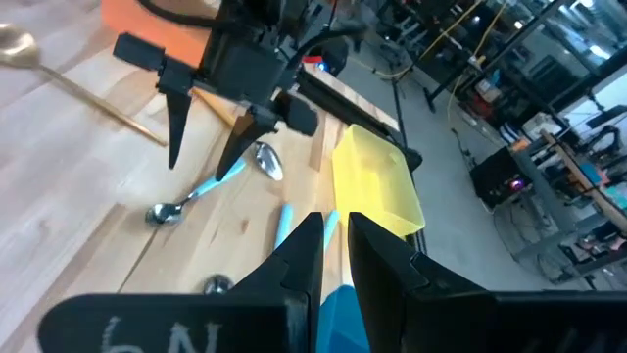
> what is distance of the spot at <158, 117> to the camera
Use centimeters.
Roughly 40.5 centimeters.
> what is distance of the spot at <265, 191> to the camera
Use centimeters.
Roughly 43.1 centimeters.
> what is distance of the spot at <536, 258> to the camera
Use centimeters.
Roughly 315.6 centimeters.
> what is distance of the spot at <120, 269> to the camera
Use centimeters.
Roughly 27.3 centimeters.
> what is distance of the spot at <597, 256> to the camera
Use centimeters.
Roughly 297.4 centimeters.
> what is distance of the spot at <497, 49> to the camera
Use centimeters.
Roughly 419.6 centimeters.
